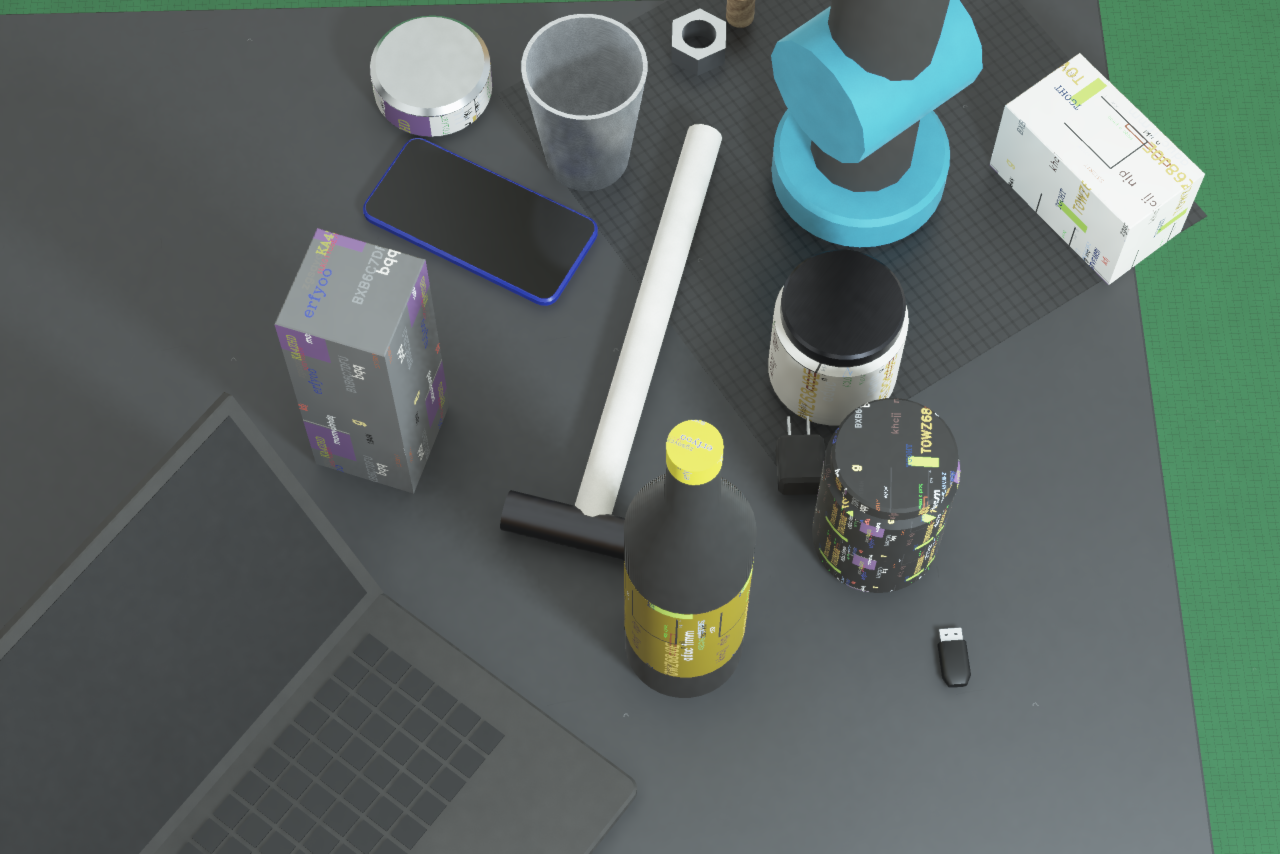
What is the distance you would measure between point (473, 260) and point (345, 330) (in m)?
0.25

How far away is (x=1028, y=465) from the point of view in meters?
1.56

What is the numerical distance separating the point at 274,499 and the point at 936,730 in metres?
0.44

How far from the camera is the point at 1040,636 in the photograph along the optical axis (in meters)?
1.51

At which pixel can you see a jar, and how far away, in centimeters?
[885,495], 140.4 centimeters

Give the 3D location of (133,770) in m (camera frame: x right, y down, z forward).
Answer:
(-0.304, 0.206, 1.402)

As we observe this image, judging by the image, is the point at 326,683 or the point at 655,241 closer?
the point at 326,683

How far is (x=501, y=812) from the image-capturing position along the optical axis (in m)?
1.44

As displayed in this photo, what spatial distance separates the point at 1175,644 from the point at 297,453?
588 mm

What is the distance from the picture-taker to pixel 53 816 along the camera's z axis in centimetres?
136.9

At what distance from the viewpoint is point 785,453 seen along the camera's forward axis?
1.53 m

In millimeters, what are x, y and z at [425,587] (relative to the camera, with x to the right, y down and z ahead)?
(-139, 104, 1519)

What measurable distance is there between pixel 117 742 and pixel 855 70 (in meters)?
0.61

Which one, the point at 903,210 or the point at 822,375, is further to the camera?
the point at 903,210

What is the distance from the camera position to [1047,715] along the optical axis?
1.48 metres

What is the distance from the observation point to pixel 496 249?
1.62m

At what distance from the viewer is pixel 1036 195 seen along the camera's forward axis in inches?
63.95

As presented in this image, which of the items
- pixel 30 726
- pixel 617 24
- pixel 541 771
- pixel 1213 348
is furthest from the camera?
pixel 1213 348
